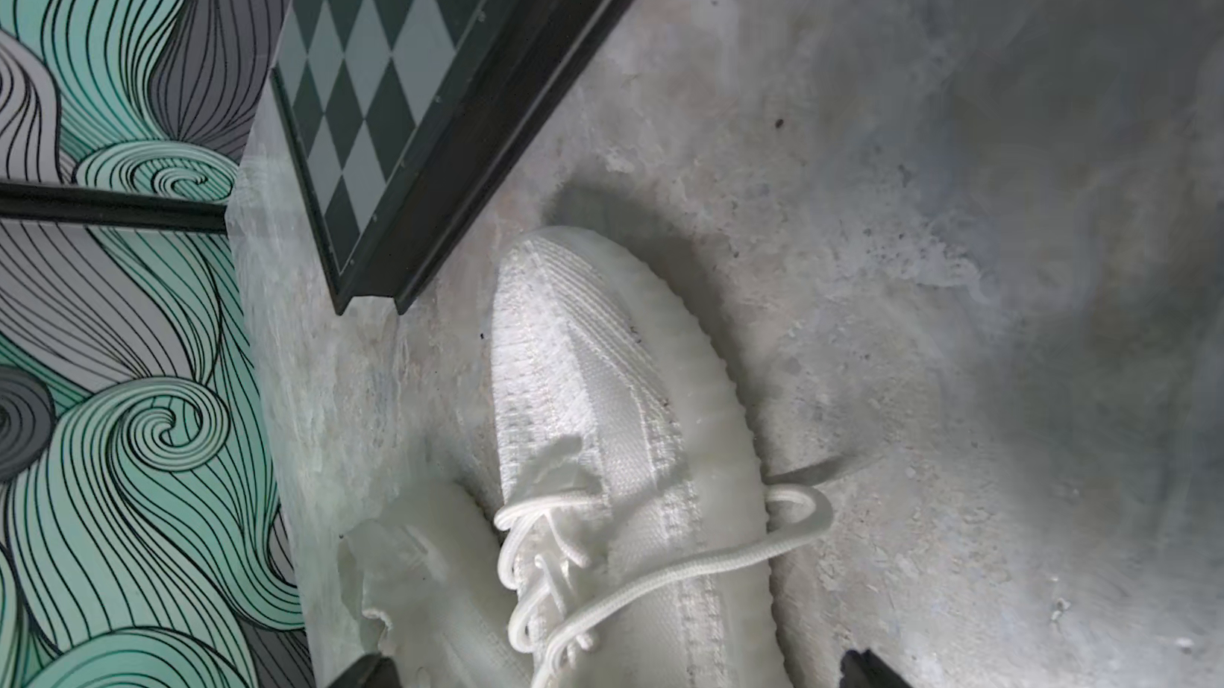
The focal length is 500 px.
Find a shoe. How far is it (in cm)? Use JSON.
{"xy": [637, 550], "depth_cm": 15.0}
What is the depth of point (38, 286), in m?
0.579
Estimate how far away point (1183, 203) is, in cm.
9.7
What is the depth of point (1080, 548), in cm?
11.4
